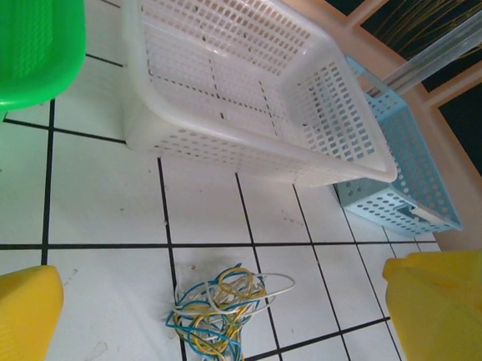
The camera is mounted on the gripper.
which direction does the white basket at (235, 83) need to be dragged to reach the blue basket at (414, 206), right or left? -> right
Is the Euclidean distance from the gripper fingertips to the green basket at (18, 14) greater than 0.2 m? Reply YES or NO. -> YES
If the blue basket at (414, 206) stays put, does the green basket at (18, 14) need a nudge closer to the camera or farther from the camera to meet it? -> farther
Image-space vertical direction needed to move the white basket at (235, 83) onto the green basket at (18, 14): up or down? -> up
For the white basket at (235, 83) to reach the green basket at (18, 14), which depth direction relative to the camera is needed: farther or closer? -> closer
